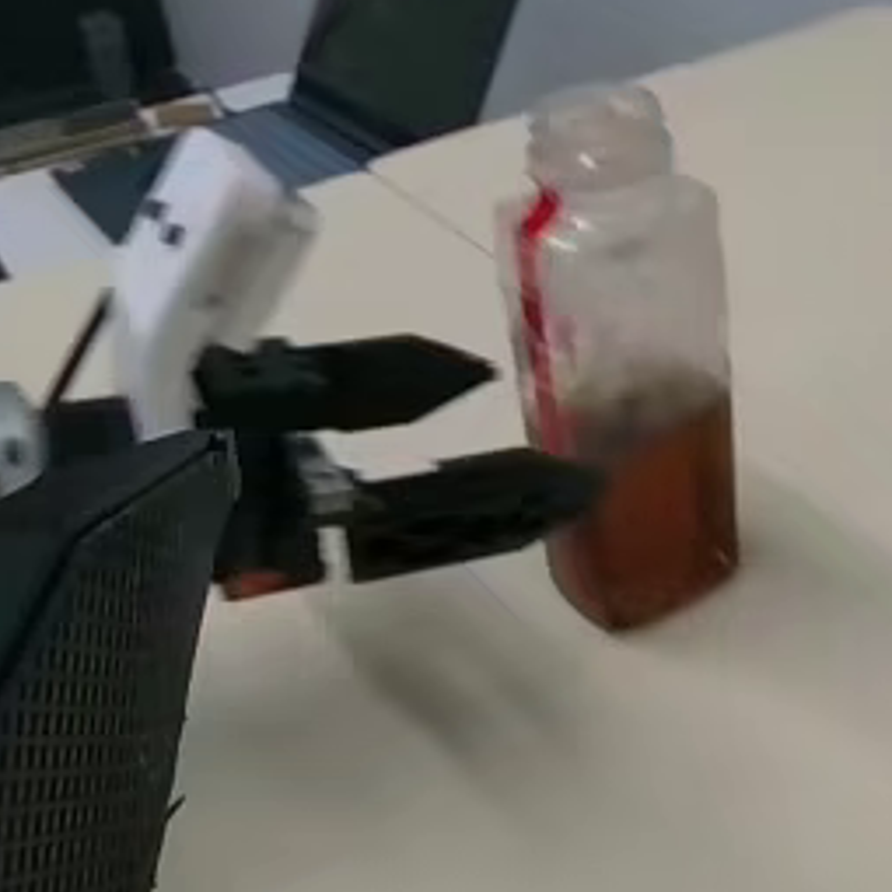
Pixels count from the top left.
Tell me the width of the bottle in the real world. (Unit: m) A rough figure will do. Answer: 0.06
How far does the camera sit from the bottle? (Unit: m) A rough figure will do. Answer: 0.35
